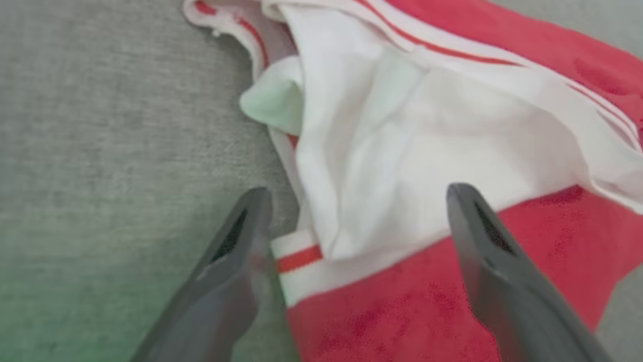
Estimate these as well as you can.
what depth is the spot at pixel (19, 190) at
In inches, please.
About 3.7in
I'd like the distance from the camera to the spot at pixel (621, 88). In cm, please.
About 25.8cm
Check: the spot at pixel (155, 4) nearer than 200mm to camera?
Yes
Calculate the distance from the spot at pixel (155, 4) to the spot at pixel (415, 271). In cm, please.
About 10.3cm
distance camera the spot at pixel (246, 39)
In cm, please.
About 12.4cm
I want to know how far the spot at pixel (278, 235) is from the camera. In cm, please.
About 11.8cm
